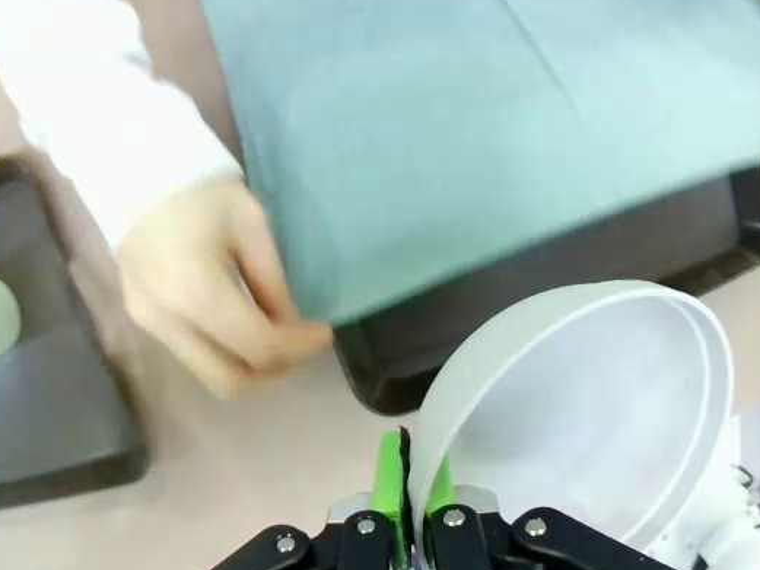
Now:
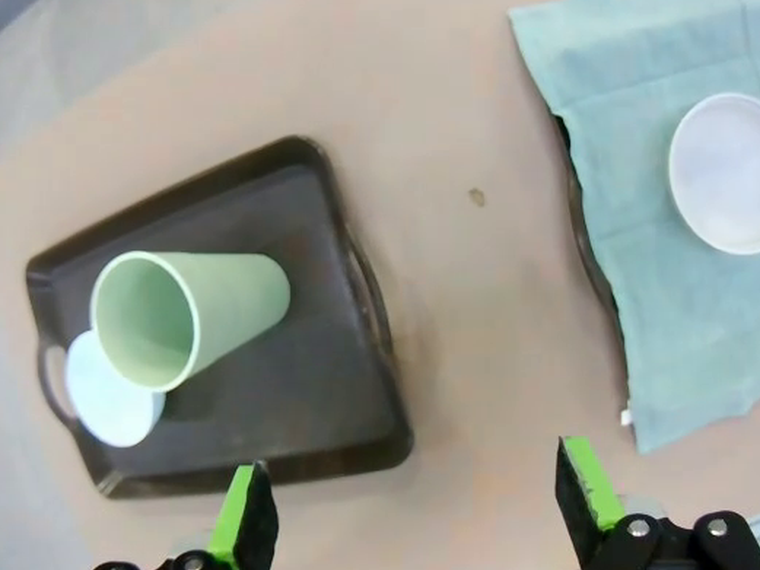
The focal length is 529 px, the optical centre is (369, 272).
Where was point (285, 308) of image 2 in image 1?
[17, 329]
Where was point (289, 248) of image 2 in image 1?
[14, 268]
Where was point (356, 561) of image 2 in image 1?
[136, 567]
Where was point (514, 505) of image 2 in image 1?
[272, 510]
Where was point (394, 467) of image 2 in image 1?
[138, 480]
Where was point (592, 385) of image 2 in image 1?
[332, 392]
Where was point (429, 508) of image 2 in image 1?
[189, 515]
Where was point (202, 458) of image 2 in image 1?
out of view
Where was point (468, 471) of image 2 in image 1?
[218, 480]
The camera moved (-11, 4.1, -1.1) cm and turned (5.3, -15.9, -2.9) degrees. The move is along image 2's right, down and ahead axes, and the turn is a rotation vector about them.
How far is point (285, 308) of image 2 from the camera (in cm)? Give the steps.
In image 1: (17, 329)
Lens distortion: too large to triangulate
Depth ≈ 42.3 cm
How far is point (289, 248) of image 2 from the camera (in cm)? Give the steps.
In image 1: (14, 268)
Lens distortion: too large to triangulate
Depth ≈ 43.0 cm
